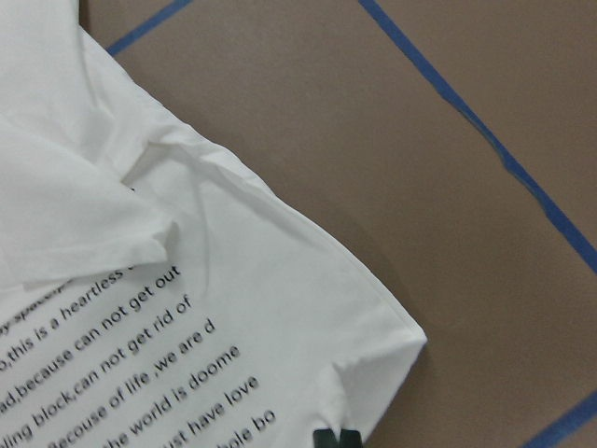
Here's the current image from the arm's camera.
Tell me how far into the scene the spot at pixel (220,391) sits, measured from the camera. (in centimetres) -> 26.3cm.
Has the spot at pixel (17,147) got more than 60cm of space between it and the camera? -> No.
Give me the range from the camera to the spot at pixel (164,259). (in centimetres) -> 28.2cm.
